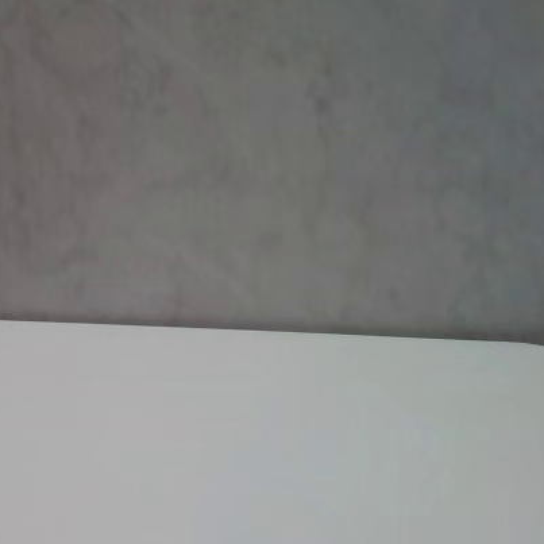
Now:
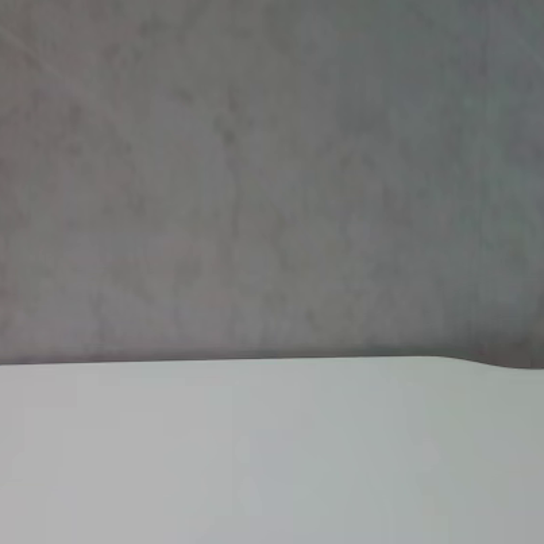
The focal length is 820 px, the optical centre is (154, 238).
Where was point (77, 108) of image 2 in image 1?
[166, 68]
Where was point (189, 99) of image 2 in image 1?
[282, 63]
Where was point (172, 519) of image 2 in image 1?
[245, 489]
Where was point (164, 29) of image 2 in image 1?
out of view
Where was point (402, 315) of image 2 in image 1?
[492, 299]
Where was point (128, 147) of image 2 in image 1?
[216, 111]
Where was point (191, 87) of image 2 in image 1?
[285, 50]
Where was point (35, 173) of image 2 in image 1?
[120, 133]
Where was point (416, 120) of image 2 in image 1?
[524, 95]
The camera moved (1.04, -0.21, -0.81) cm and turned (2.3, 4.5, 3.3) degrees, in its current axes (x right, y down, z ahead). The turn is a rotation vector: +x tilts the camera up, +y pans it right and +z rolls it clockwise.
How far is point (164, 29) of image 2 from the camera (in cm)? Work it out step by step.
Match in image 1: out of view, so can't triangulate
Depth ≈ 50.6 cm
